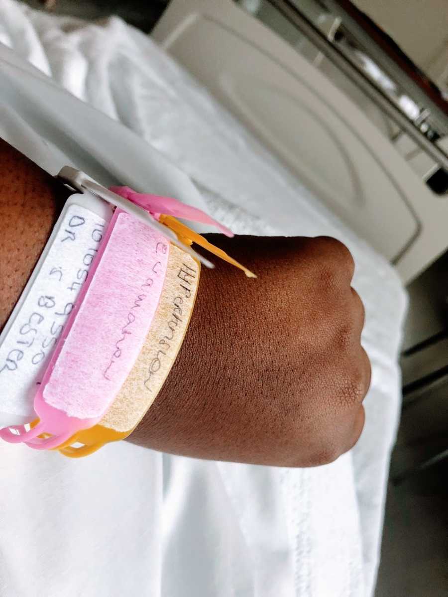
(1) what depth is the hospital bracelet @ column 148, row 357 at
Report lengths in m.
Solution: 0.218
